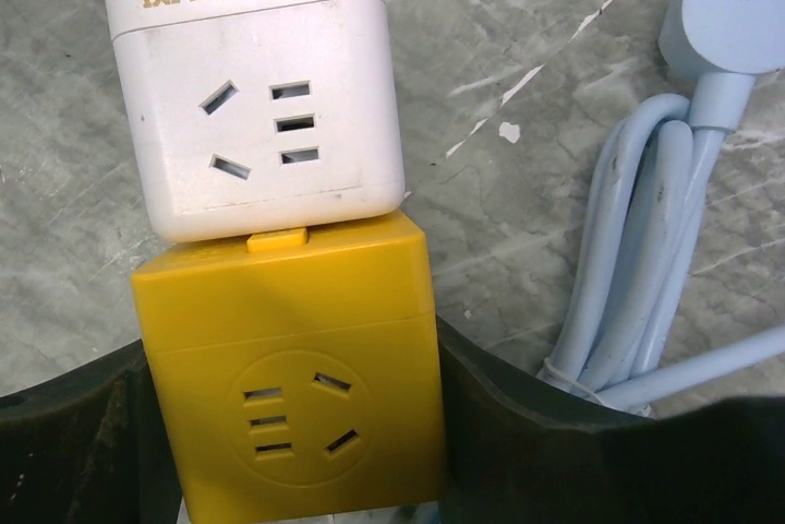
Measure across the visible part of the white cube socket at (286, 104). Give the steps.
Actual span ≈ 5.4 cm
Opposite edges: (129, 123), (393, 92)
Span in pixels = √((393 - 129)² + (123 - 92)²) = 266 px
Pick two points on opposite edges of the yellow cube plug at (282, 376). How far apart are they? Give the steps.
Actual span ≈ 5.8 cm
Opposite edges: (157, 396), (438, 352)
Span in pixels = √((438 - 157)² + (396 - 352)²) = 284 px
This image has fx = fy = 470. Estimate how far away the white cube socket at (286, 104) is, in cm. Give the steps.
Distance from the camera = focal length × actual span / span in pixels = 470 × 5.4 / 266 = 9.5 cm
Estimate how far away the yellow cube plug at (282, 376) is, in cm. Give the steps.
Distance from the camera = focal length × actual span / span in pixels = 470 × 5.8 / 284 = 9.6 cm
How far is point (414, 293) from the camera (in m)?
0.09
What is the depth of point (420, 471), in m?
0.10
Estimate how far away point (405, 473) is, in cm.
9.9
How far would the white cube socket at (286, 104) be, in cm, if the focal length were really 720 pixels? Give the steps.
Distance from the camera = focal length × actual span / span in pixels = 720 × 5.4 / 266 = 14.6 cm
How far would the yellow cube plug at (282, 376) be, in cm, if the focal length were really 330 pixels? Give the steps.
Distance from the camera = focal length × actual span / span in pixels = 330 × 5.8 / 284 = 6.7 cm
